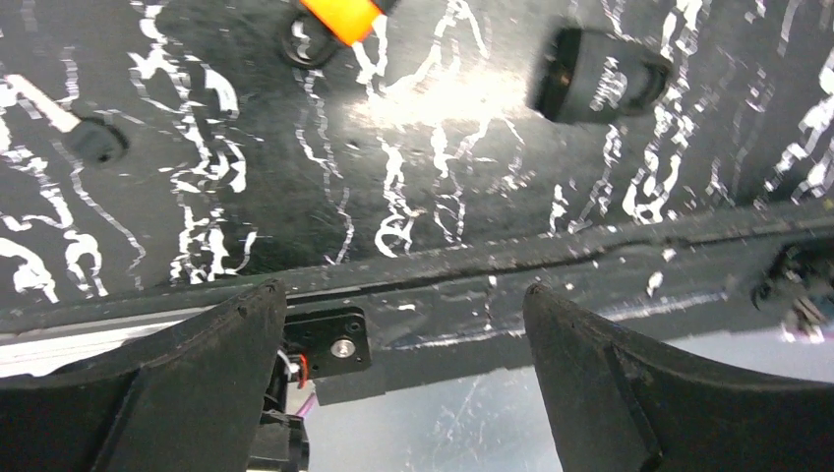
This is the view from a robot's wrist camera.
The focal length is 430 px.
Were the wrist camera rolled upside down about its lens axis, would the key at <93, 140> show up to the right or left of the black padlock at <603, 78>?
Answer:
right
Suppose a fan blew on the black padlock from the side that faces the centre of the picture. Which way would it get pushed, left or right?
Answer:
right
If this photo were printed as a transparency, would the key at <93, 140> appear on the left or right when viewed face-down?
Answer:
right
